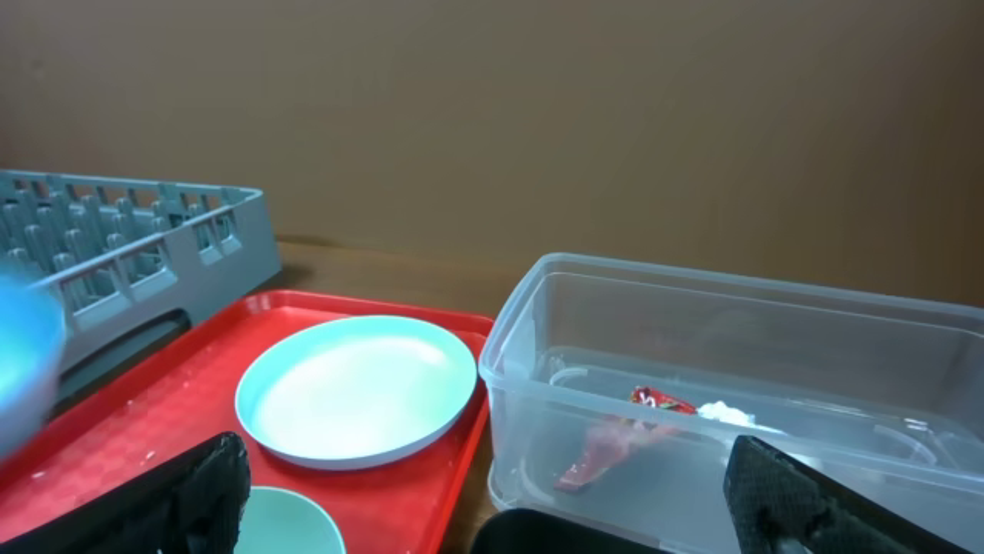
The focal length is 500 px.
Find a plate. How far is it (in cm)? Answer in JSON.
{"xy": [357, 390], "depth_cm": 40.2}
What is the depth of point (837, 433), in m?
0.36
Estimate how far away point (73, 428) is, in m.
0.35
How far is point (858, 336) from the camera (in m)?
0.35
